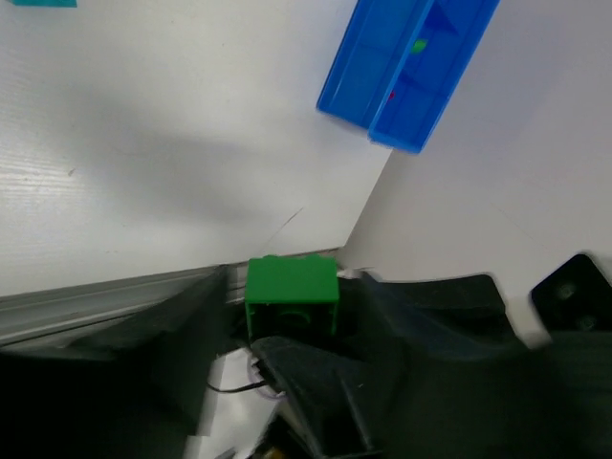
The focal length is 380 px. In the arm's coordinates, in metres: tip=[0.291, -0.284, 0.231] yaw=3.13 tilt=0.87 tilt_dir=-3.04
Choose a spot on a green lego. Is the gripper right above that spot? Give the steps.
Green lego: pixel (292, 294)
Spot straight below the gripper: (290, 274)
Offset right in the image ≈ -0.006 m
Offset up in the image ≈ 0.000 m
Image right, in the arm's axes = (cos(yaw), sin(yaw)) = (cos(3.13), sin(3.13)) = (-1.000, 0.012)
Image up, in the arm's axes = (-sin(yaw), cos(yaw)) = (-0.012, -1.000)
Move = offset right * image right + offset up * image up = -0.006 * (-1.000, 0.012) + 0.000 * (-0.012, -1.000) = (0.006, 0.000) m
Goal = tip + move = (0.291, -0.284) + (0.006, 0.000) = (0.297, -0.284) m
Distance to move = sqrt(0.006^2 + 0.000^2) = 0.006 m
Lined up (within 0.02 m)? 0.006 < 0.02, so yes
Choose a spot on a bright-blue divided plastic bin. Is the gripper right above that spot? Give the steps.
Bright-blue divided plastic bin: pixel (379, 72)
Spot straight below the gripper: (290, 274)
Offset right in the image ≈ 0.303 m
Offset up in the image ≈ -0.052 m (measured parallel to the ground, though from here the point appears above the landing spot)
Image right, in the arm's axes = (cos(yaw), sin(yaw)) = (cos(3.13), sin(3.13)) = (-1.000, 0.012)
Image up, in the arm's axes = (-sin(yaw), cos(yaw)) = (-0.012, -1.000)
Move = offset right * image right + offset up * image up = 0.303 * (-1.000, 0.012) + (-0.052) * (-0.012, -1.000) = (-0.302, 0.056) m
Goal = tip + move = (0.291, -0.284) + (-0.302, 0.056) = (-0.011, -0.228) m
Distance to move = sqrt((-0.302)^2 + 0.056^2) = 0.307 m
Lined up (within 0.02 m)? 0.307 >= 0.02, so no
